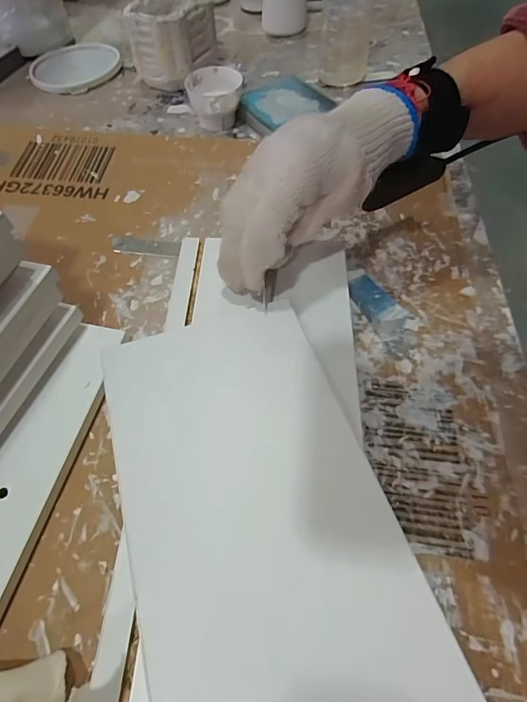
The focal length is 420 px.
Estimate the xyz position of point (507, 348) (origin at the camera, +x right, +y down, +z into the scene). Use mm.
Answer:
(179, -4, 328)

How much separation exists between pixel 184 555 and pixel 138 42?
547 millimetres

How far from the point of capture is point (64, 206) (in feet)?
1.29

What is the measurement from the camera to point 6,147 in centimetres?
43.3

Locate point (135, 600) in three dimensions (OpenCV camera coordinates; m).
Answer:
(-0.055, 0.105, 0.187)

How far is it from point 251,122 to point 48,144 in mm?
228

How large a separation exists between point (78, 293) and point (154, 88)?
344 mm

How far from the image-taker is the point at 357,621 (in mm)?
184

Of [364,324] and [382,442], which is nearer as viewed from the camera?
[382,442]

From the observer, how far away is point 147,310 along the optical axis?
0.34 meters

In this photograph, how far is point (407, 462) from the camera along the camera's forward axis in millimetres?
279

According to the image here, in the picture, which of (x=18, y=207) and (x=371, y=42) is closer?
(x=18, y=207)

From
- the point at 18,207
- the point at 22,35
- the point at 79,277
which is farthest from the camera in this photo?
the point at 22,35

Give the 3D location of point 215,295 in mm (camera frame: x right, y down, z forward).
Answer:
(-34, -40, 285)

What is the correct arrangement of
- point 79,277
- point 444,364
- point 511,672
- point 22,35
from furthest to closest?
1. point 22,35
2. point 79,277
3. point 444,364
4. point 511,672

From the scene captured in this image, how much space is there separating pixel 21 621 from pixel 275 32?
2.385 ft

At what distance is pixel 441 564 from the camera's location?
25.1 cm

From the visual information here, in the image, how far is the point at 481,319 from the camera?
0.34 meters

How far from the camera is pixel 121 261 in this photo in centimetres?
36.1

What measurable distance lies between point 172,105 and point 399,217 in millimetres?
321

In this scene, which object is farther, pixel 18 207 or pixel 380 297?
pixel 18 207

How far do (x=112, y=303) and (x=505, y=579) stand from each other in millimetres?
314

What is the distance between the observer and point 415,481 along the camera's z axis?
27.3 centimetres
